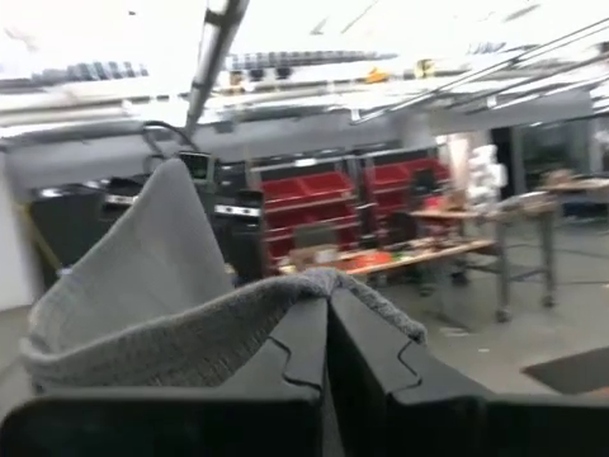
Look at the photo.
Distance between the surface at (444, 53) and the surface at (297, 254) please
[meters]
Roughly 3.35 metres.
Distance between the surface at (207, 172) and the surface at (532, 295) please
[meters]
Roughly 4.54 metres.
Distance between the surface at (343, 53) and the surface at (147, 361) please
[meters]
Roughly 4.98 metres.
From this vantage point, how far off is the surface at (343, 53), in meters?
Roughly 4.64 metres from the viewpoint.
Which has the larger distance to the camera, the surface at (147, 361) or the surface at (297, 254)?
That would be the surface at (297, 254).
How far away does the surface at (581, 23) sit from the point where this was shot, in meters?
About 4.76 metres from the camera.
